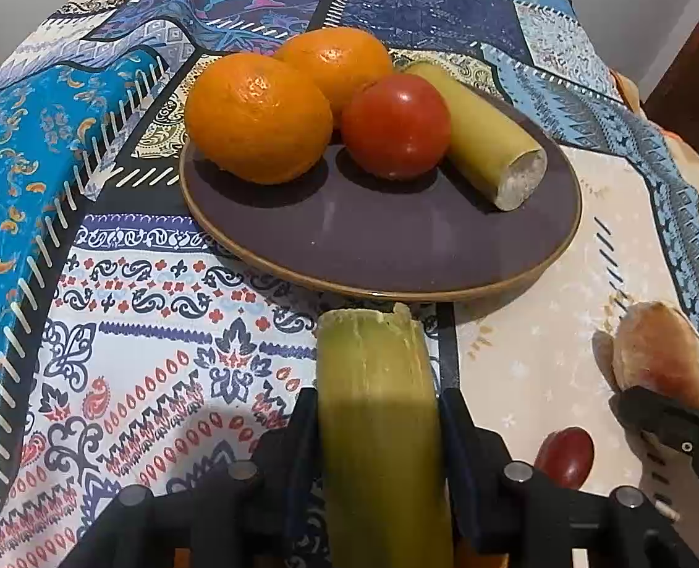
Which is further into the scene, the surface at (485, 80) or the surface at (387, 527)?
Answer:
the surface at (485, 80)
Depth reading at the surface at (396, 58)? In centimeters, please.
Answer:
approximately 26.7 centimetres
Checking: how far is the surface at (563, 382) from the surface at (485, 80)? In centimeters, please.
Answer:
approximately 25.3 centimetres
